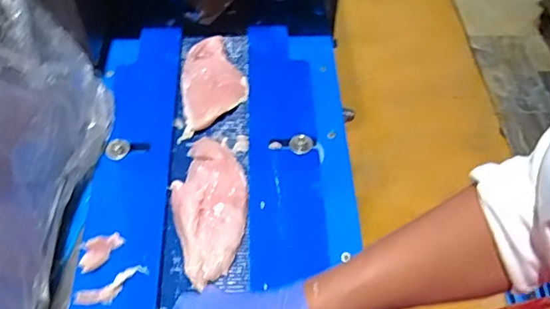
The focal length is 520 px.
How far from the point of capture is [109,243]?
57.9cm

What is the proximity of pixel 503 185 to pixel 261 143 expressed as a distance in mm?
347

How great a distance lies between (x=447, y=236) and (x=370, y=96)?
1.421 metres

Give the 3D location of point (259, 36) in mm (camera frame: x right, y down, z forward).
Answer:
(-24, -177, 787)

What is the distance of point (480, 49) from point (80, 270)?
1.861 meters

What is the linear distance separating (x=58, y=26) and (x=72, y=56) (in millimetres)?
39

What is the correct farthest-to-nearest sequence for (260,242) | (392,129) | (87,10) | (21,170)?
(392,129) → (87,10) → (260,242) → (21,170)

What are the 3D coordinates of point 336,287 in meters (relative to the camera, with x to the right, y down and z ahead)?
(0.050, 0.108, 0.426)

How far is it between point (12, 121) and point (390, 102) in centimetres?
145.9

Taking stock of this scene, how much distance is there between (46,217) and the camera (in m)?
0.578

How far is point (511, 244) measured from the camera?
1.299 ft

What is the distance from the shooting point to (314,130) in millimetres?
703

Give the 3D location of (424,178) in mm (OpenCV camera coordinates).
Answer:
(488, 79, 1713)

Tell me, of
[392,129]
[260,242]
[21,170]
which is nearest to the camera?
[21,170]

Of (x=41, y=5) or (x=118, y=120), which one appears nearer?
(x=41, y=5)

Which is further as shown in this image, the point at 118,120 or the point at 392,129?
the point at 392,129

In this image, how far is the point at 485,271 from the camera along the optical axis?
0.406 m

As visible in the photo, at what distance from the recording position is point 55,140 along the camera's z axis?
1.885 ft

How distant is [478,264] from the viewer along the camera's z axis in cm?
40.6

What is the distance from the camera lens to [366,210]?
1649mm

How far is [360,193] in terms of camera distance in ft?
5.464

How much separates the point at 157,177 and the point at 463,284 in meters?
0.388

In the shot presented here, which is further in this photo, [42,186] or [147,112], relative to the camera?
[147,112]
